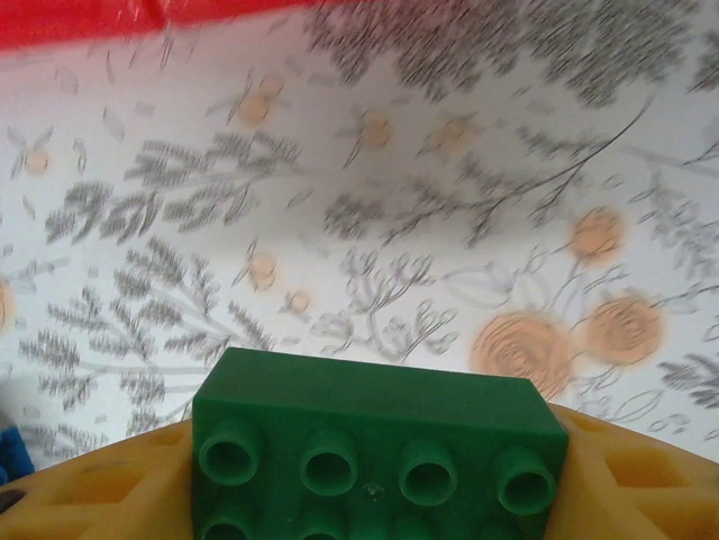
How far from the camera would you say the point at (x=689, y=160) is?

0.164 metres

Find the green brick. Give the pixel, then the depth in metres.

(x=376, y=428), 0.072 metres

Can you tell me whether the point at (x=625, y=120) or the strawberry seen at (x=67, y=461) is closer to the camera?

no strawberry in view

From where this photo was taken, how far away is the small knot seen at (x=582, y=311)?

not found

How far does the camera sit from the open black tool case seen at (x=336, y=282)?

not found

